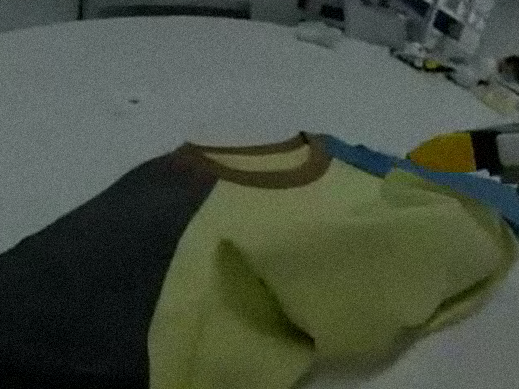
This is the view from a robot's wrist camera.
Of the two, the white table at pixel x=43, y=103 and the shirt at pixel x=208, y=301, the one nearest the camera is the shirt.
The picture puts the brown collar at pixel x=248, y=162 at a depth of 27.6 cm.
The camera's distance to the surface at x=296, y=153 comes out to 30.5 cm.
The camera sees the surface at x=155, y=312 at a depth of 15.0 cm.
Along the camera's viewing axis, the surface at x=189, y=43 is 59.3 cm out.
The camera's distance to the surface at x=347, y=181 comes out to 28.9 cm.
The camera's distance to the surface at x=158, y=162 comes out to 25.0 cm.
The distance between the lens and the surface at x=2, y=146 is 23.7 cm.
